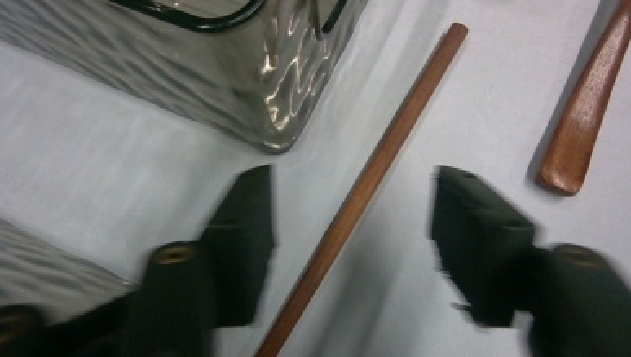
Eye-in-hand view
Tell me the distance from the viewpoint to the brown chopstick at (359, 201). A rough figure will do.
~14 cm.

How far from the camera would you say pixel (385, 100) is? A rough figure will do.
~15 cm.

At what distance from the camera does pixel (67, 354) appear? A rough figure will do.
~6 cm.

